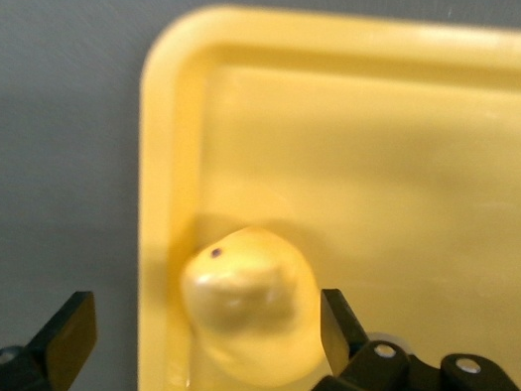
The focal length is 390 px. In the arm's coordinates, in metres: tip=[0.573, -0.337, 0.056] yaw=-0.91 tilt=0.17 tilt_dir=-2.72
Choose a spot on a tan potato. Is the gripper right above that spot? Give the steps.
Tan potato: pixel (252, 310)
Going straight down, the gripper lands at: (213, 291)
Error right in the image ≈ 0.019 m
Error up in the image ≈ -0.008 m
Image right, in the arm's axes = (cos(yaw), sin(yaw)) = (cos(-0.91), sin(-0.91)) = (0.614, -0.790)
Image up, in the arm's axes = (-sin(yaw), cos(yaw)) = (0.790, 0.614)
Move = error right × image right + error up × image up = 0.019 × (0.614, -0.790) + (-0.008) × (0.790, 0.614) = (0.005, -0.020) m
Goal = tip + move = (0.573, -0.337) + (0.005, -0.020) = (0.578, -0.357) m
Length of the move = √(0.005² + (-0.020)²) = 0.021 m
Lined up (within 0.02 m)? 0.021 ≥ 0.02, so no
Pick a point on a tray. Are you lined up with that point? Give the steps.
Tray: pixel (389, 177)
Going straight down, the gripper lands at: (213, 291)
Error right in the image ≈ 0.092 m
Error up in the image ≈ 0.045 m
Image right, in the arm's axes = (cos(yaw), sin(yaw)) = (cos(-0.91), sin(-0.91)) = (0.614, -0.790)
Image up, in the arm's axes = (-sin(yaw), cos(yaw)) = (0.790, 0.614)
Move = error right × image right + error up × image up = 0.092 × (0.614, -0.790) + 0.045 × (0.790, 0.614) = (0.092, -0.045) m
Goal = tip + move = (0.573, -0.337) + (0.092, -0.045) = (0.665, -0.382) m
Length of the move = √(0.092² + (-0.045)²) = 0.102 m
Lined up (within 0.02 m)? 0.102 ≥ 0.02, so no
